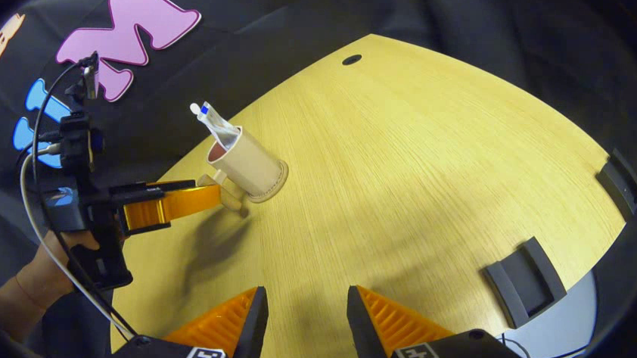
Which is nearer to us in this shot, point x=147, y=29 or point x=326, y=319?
Point x=326, y=319 is closer.
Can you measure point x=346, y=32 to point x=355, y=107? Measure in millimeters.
Best guess: 393 millimetres.
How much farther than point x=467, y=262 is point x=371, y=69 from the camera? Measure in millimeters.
Roughly 274 millimetres farther from the camera.
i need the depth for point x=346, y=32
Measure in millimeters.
Its depth is about 571 millimetres.
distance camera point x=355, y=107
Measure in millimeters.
Roughly 373 millimetres from the viewpoint.
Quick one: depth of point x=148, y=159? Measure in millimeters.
Depth: 674 millimetres.
